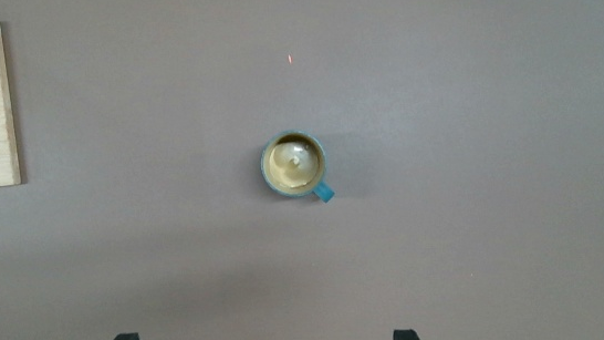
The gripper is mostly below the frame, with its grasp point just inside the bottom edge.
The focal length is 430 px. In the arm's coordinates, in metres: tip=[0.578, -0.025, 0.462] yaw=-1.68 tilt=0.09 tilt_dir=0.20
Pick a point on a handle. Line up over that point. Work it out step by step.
Handle: pixel (323, 192)
Going straight down, the gripper lands at: (294, 214)
Error right in the image ≈ 0.042 m
Error up in the image ≈ 0.034 m
Image right, in the arm's axes = (cos(yaw), sin(yaw)) = (cos(-1.68), sin(-1.68)) = (-0.109, -0.994)
Image up, in the arm's axes = (-sin(yaw), cos(yaw)) = (0.994, -0.109)
Move = error right × image right + error up × image up = 0.042 × (-0.109, -0.994) + 0.034 × (0.994, -0.109) = (0.029, -0.045) m
Target = tip + move = (0.578, -0.025) + (0.029, -0.045) = (0.607, -0.070) m
Length of the move = √(0.029² + (-0.045)²) = 0.054 m
Lined up before moving (within 0.02 m)? 0.054 ≥ 0.02, so no
